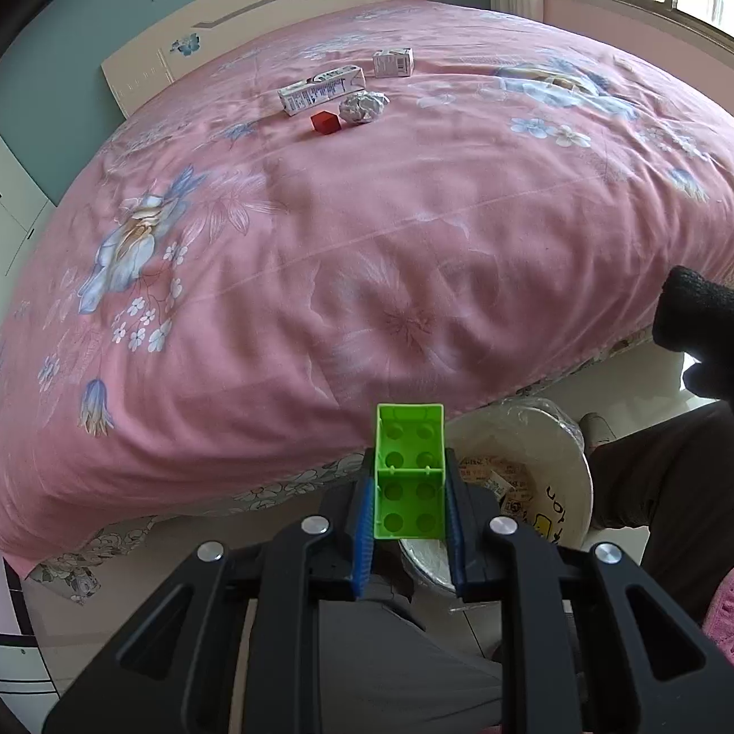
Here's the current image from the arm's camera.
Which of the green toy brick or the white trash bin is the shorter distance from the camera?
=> the green toy brick
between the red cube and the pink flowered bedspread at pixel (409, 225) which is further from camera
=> the red cube
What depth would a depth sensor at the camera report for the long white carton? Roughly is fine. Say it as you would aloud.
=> thirty-five centimetres
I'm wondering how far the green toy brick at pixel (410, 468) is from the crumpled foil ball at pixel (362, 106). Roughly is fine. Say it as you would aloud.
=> thirty-seven centimetres
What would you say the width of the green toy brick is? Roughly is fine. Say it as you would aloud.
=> two centimetres
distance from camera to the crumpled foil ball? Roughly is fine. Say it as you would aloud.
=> twenty-nine centimetres
